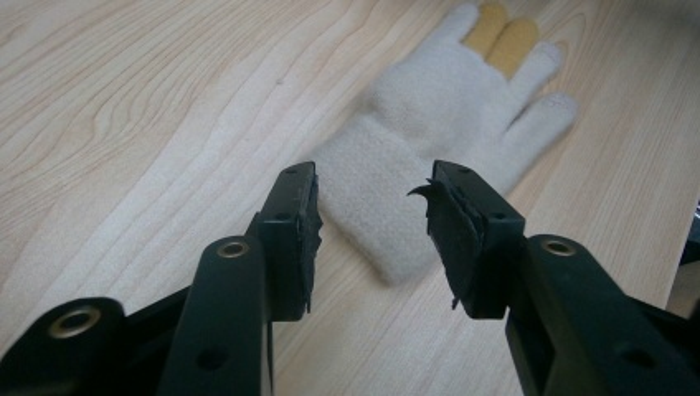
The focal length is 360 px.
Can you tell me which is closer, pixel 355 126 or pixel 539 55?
pixel 355 126

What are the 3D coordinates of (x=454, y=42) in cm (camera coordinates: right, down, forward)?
(6.1, -9.1, 20.8)

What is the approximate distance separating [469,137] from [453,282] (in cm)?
12.9

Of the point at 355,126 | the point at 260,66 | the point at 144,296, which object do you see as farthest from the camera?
the point at 260,66

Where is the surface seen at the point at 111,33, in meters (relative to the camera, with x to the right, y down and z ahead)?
(-0.132, -0.091, 0.196)

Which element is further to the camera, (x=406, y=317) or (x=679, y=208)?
(x=679, y=208)

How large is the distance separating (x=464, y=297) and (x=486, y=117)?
15.0 cm

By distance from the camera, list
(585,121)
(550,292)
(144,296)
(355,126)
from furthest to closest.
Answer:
1. (585,121)
2. (355,126)
3. (144,296)
4. (550,292)

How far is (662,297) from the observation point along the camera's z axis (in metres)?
0.185

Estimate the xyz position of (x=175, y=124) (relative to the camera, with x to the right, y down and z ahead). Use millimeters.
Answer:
(-88, -37, 180)

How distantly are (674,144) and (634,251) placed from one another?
0.089 metres

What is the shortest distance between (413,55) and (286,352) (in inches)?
6.48

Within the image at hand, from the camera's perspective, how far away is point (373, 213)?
0.547 ft

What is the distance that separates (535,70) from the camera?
223 millimetres

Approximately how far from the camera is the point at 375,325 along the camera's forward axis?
158 millimetres

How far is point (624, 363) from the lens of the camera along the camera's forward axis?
4.8 centimetres

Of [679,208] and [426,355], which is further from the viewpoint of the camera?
[679,208]

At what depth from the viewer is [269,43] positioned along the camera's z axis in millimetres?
210

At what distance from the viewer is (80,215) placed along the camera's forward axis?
15.6 centimetres

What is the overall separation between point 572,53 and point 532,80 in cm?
5.5

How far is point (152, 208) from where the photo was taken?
162 mm

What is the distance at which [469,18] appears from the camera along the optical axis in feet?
0.723

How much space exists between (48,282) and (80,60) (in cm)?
11.7
